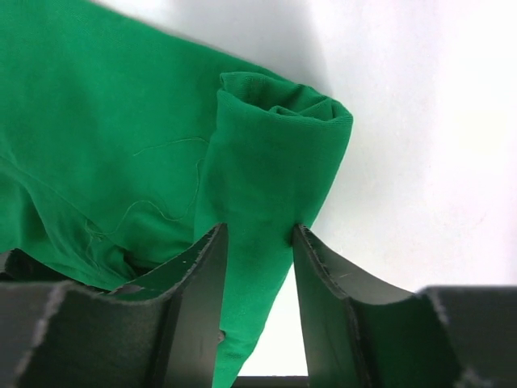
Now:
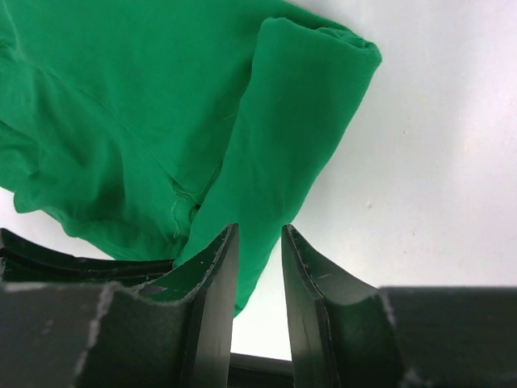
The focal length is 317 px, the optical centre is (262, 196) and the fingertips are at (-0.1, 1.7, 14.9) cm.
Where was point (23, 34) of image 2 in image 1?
out of view
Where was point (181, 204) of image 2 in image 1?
[96, 245]
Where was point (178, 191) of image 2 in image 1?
[93, 232]
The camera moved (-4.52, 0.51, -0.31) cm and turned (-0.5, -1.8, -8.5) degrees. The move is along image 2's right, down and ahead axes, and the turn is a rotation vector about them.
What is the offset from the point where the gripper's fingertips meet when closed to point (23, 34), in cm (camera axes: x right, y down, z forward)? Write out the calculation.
In image 1: out of view, so can't triangulate
Depth ~ 18.8 cm
Right of the camera ~ -14.3 cm
Down from the camera ~ -9.7 cm
From the fingertips = (right, down, depth) - fingertips = (-14.3, -9.7, 18.8) - (-0.1, 1.7, 14.9) = (-14.2, -11.4, 3.9) cm
If I closed now, would that point be between the fingertips? no
